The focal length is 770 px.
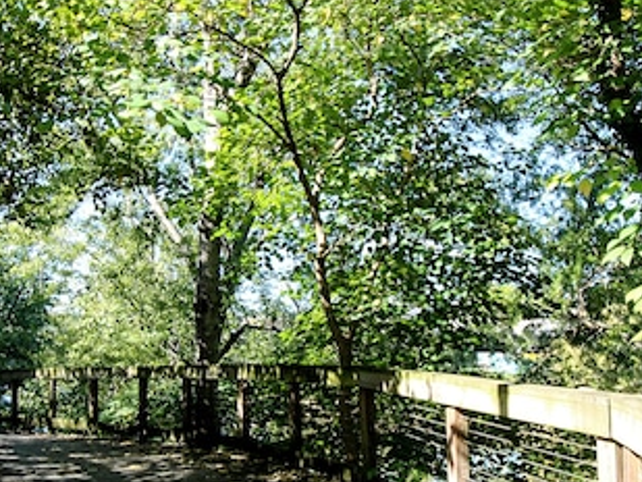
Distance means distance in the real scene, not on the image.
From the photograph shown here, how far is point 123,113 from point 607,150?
3.19 m

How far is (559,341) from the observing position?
15653 millimetres

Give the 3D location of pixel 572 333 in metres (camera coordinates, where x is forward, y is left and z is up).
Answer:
(16.18, -5.30, -1.96)

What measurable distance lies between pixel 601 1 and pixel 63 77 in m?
4.75

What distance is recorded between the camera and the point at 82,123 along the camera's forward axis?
835 cm

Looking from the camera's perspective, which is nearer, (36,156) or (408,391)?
(408,391)

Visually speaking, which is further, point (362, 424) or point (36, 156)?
point (36, 156)

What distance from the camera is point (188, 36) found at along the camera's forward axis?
6.19m

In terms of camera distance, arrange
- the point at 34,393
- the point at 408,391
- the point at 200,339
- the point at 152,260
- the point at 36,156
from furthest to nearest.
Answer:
the point at 34,393
the point at 152,260
the point at 200,339
the point at 36,156
the point at 408,391

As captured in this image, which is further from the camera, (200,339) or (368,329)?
(200,339)

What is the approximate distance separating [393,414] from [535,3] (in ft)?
11.7

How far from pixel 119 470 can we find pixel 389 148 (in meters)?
4.81

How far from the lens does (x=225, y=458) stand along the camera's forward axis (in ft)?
29.4

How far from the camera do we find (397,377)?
17.8 feet

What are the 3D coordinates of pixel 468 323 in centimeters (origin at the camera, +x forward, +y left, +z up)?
(730, -140, -78)

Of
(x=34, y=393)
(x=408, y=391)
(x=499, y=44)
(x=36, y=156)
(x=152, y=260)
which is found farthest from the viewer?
(x=34, y=393)

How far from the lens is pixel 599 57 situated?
5206 mm

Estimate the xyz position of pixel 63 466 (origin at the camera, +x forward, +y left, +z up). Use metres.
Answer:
(9.19, 3.08, -2.71)

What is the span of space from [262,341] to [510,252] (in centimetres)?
1875

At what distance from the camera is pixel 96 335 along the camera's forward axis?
22.4 m

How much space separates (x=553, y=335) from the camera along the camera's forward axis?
17.0 metres

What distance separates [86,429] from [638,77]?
532 inches

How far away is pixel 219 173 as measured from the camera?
767 centimetres
